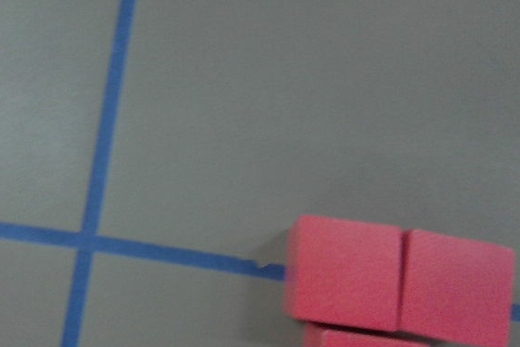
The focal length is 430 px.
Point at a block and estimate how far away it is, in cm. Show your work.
Pixel: (342, 261)
Edge pixels: (337, 324), (350, 221)
Apparent span = sqrt((350 - 337)^2 + (324 - 221)^2) = 104 px
Actual span ≈ 4.6 cm
Distance = focal length * actual span / apparent span = 430 * 4.6 / 104 = 19.0 cm
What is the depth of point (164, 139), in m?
0.248
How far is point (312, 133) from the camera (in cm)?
25.1
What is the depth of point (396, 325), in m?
0.188
